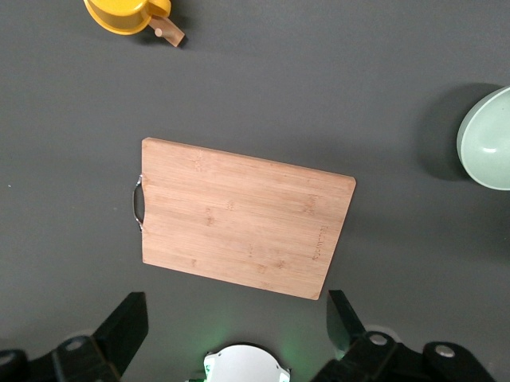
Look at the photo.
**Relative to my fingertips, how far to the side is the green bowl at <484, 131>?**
311 millimetres to the right.

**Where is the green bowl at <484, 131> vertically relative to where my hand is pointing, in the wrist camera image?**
124 millimetres up.

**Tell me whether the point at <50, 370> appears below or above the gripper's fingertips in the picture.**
Below.

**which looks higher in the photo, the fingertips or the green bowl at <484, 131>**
The green bowl at <484, 131>.

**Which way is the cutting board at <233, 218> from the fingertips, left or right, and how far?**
30 millimetres to the left.

